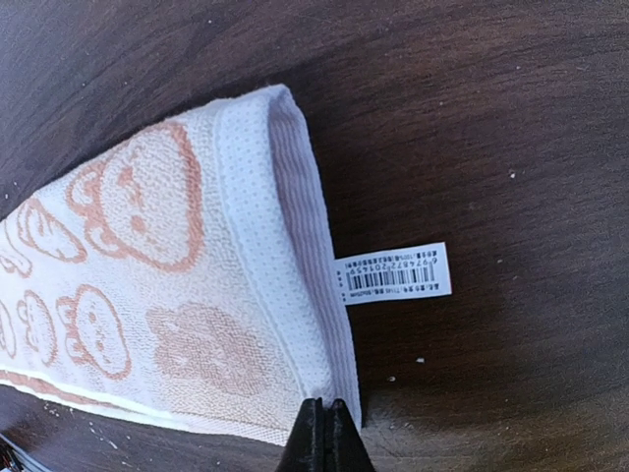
fingertips to the towel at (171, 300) along approach axis:
2.7 centimeters.
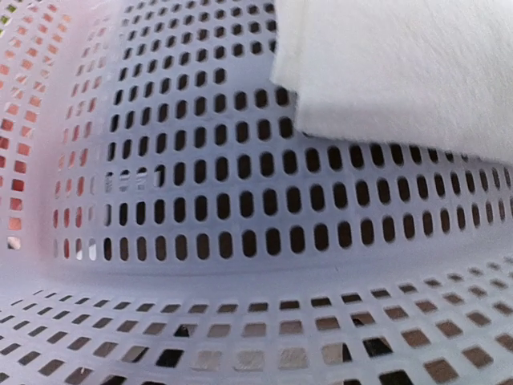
fingertips to the white perforated basket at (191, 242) along approach axis:
5.5 centimeters.
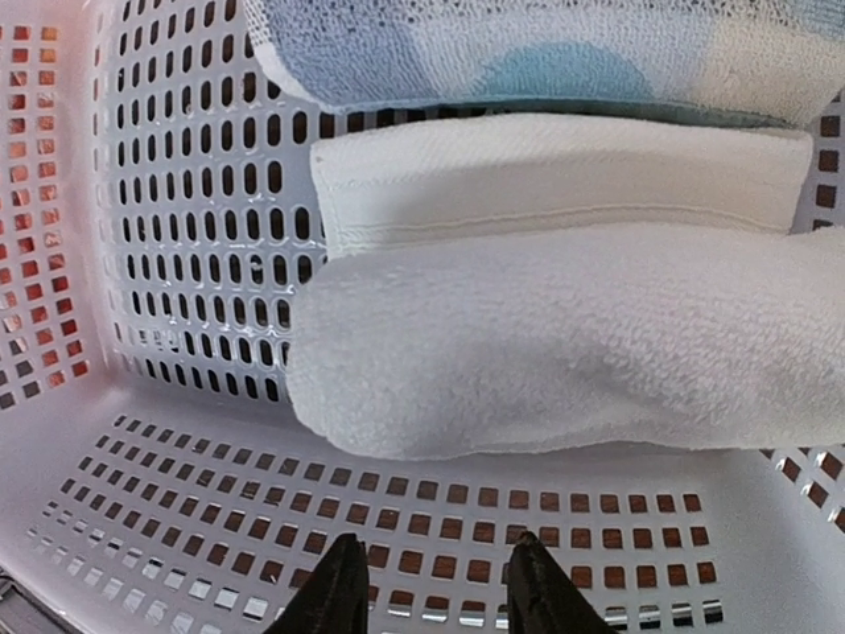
fingertips to the cream-white towel at (432, 181) along approach axis:
5.2 centimeters.
